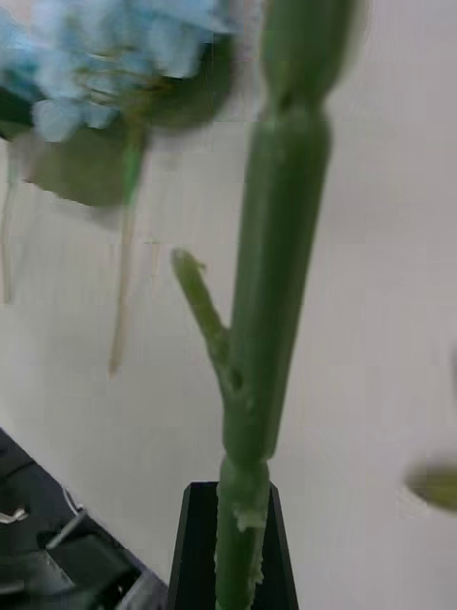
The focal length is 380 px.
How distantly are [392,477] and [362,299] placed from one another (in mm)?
104

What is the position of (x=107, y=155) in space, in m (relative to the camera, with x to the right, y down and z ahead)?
(-0.098, -0.127, 0.314)

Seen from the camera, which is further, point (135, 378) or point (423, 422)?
point (135, 378)

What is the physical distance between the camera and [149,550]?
0.338 meters

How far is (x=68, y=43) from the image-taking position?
0.782ft

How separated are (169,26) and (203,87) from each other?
44 mm

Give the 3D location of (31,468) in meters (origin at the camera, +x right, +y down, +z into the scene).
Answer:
(-1.007, 0.852, 1.948)

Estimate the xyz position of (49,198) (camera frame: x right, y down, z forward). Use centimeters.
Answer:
(-18.5, -11.4, 39.6)

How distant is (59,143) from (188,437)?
0.261 m

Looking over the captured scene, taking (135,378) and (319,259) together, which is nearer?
(319,259)

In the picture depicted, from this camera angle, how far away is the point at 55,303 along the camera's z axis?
0.401 metres

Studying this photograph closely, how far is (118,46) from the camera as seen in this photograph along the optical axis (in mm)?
237

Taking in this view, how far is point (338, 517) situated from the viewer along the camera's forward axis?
0.233 m

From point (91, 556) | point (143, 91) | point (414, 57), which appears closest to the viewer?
point (414, 57)

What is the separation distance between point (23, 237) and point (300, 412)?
14.58 inches

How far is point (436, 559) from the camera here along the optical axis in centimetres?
20.2

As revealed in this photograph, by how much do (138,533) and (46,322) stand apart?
0.776ft

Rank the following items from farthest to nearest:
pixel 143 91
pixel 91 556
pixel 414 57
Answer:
pixel 91 556 > pixel 143 91 > pixel 414 57

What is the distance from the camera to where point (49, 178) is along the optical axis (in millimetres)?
303

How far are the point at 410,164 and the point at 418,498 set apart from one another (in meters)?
0.183

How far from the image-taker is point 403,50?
0.197 m

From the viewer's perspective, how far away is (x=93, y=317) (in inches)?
14.31

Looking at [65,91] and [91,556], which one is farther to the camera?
[91,556]
